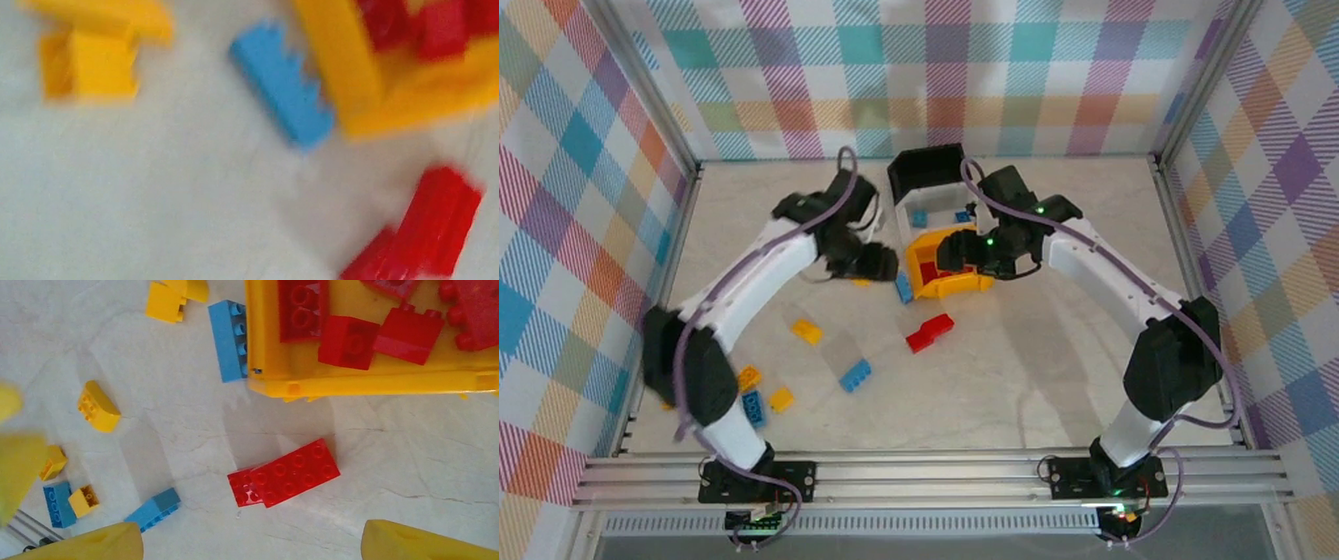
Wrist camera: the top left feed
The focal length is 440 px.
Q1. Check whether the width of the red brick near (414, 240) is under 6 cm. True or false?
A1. True.

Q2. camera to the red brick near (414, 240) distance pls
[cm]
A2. 23.8

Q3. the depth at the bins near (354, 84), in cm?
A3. 21.0

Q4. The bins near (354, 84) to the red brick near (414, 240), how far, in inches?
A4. 3.6

